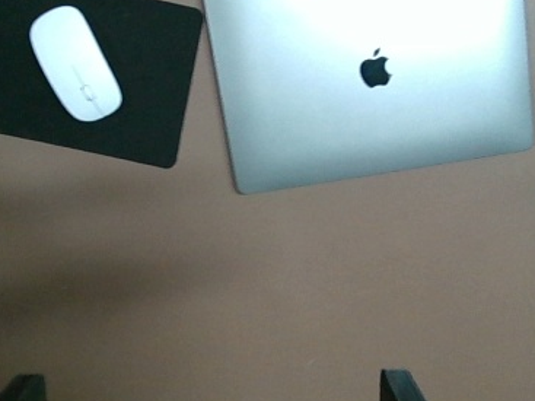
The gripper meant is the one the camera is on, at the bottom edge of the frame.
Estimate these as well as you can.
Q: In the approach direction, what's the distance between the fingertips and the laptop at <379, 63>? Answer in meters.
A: Roughly 0.399m.
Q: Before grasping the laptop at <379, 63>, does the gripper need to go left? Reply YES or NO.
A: NO.
